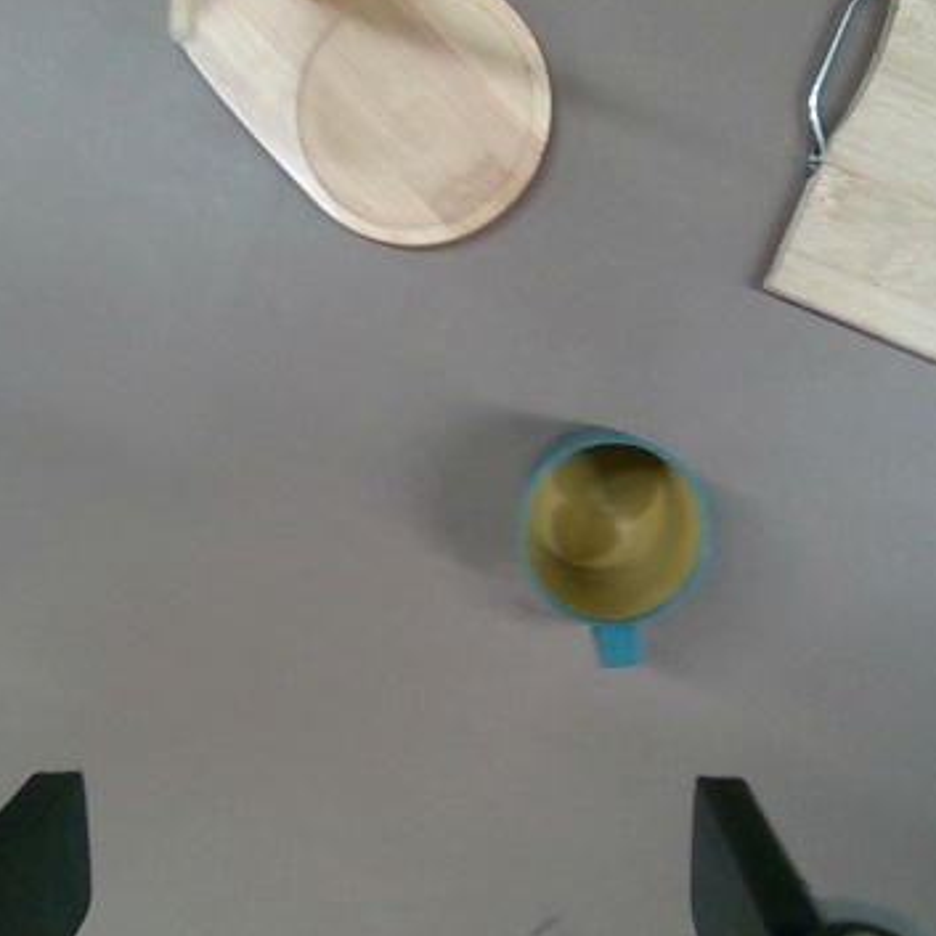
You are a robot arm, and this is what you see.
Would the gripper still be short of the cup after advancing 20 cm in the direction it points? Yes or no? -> Yes
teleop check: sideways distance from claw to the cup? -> 9.3 cm to the right
